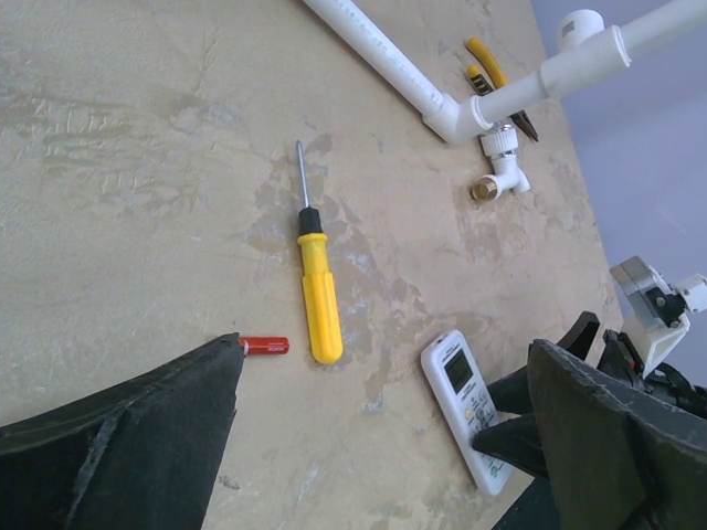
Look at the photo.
- depth at the screwdriver at (316, 275): 0.297 meters
- distance, fingertips to the white remote control at (446, 359): 0.228 meters
- L/R offset to the screwdriver at (316, 275): 0.051 meters left
